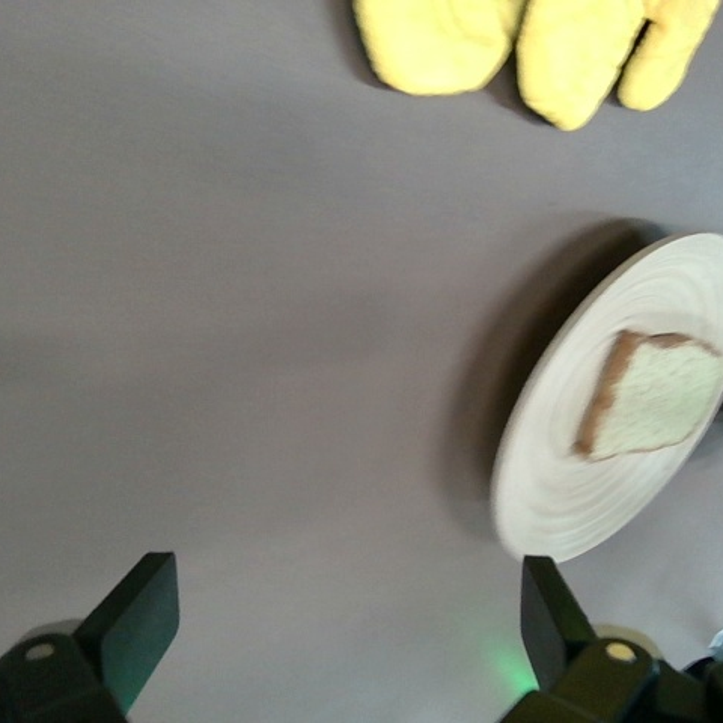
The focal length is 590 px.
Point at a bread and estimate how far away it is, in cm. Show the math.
Location: (660, 383)
Endpoints: (633, 452), (680, 335)
Span in the image = sqrt((680 - 633)^2 + (452 - 335)^2) = 126 px
True span: about 10.9 cm
Depth = focal length * true span / span in the image = 590 * 10.9 / 126 = 51.0 cm
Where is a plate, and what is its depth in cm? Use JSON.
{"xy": [559, 503], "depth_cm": 49.6}
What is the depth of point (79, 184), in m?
0.213
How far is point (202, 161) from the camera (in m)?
0.235
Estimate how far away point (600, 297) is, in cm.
36.7
